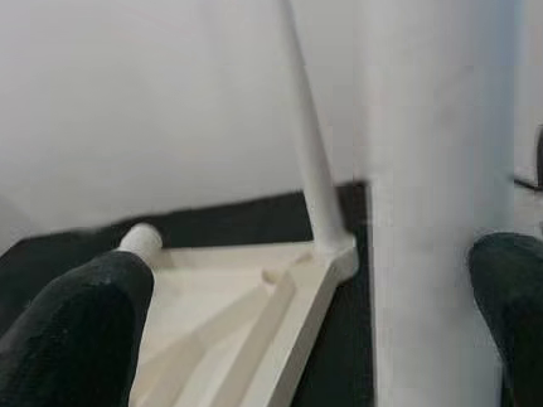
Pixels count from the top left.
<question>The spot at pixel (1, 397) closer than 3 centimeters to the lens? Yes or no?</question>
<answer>No.</answer>
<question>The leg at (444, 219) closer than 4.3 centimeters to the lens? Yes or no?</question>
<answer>No.</answer>
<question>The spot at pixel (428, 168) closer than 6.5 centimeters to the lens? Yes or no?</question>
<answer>No.</answer>
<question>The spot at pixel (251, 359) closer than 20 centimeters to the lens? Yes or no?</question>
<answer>No.</answer>
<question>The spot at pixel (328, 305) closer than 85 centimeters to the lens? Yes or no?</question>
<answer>Yes.</answer>
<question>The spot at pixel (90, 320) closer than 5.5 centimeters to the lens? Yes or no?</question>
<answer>No.</answer>
